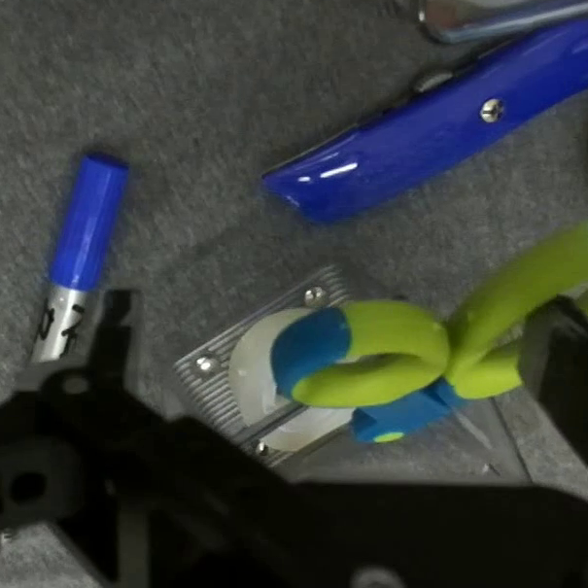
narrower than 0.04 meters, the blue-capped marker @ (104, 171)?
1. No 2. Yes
2. Yes

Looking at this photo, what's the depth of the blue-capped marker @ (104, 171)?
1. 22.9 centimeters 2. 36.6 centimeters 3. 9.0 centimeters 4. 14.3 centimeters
1. 22.9 centimeters

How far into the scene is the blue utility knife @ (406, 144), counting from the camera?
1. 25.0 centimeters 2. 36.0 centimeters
1. 25.0 centimeters

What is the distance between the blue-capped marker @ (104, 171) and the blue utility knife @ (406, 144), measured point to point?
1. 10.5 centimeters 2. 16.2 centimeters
1. 10.5 centimeters

